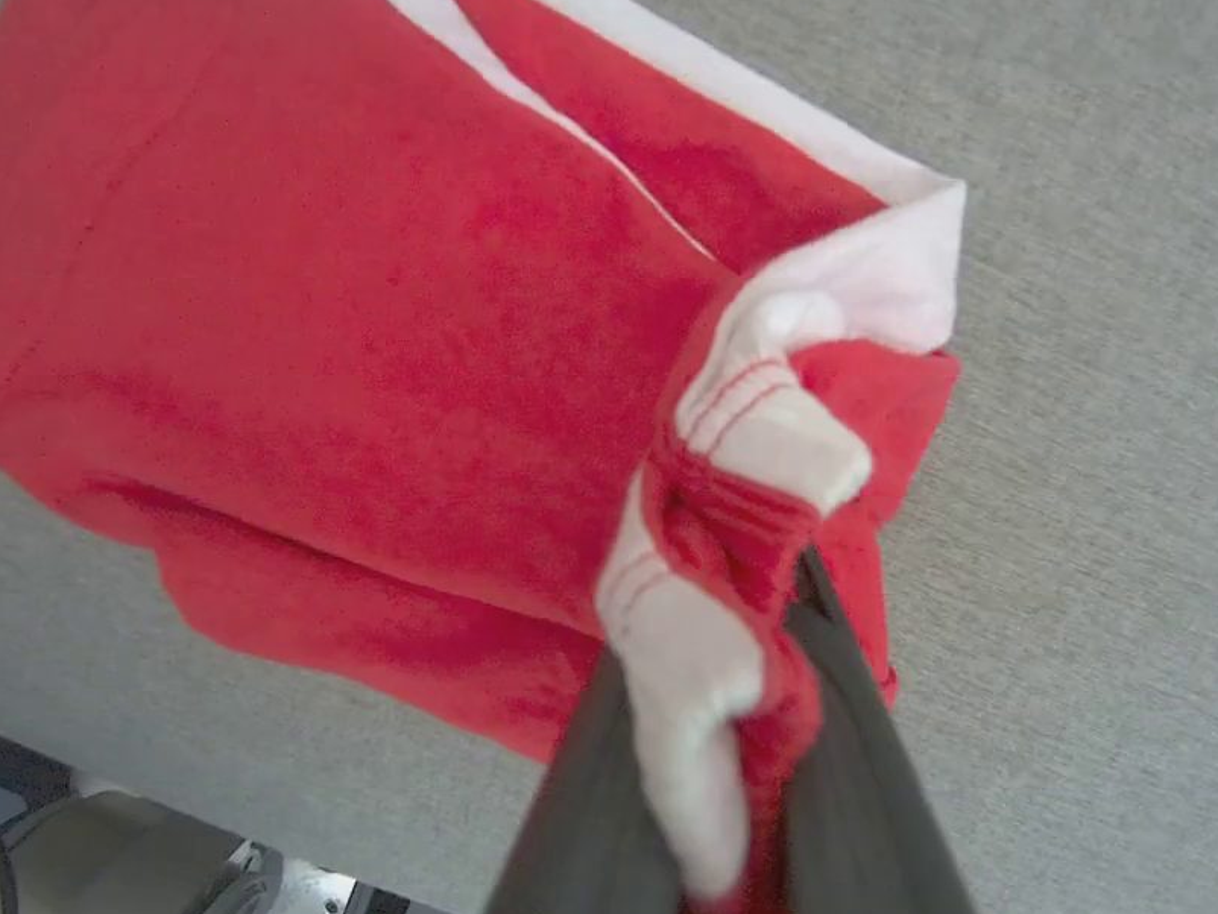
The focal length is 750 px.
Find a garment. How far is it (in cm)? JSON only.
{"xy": [421, 304], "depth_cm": 16.3}
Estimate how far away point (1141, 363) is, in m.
0.17
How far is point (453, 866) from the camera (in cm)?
20.4
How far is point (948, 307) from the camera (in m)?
0.16
